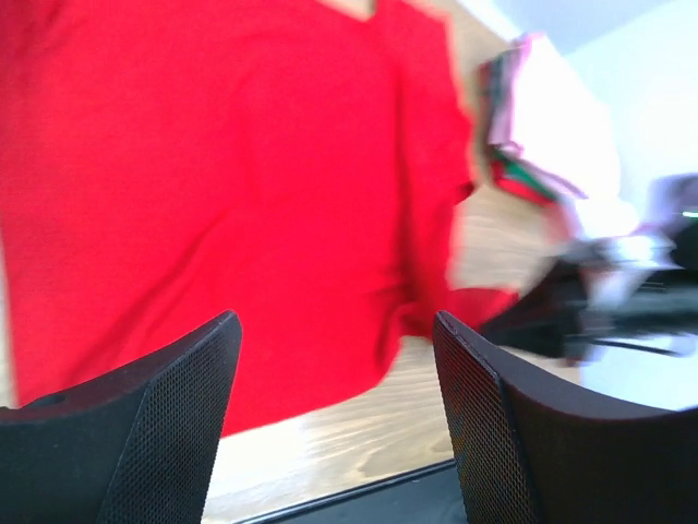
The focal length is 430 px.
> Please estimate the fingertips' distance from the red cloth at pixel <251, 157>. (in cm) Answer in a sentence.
The Euclidean distance from the gripper fingertips to the red cloth at pixel <251, 157> is 28.8 cm.
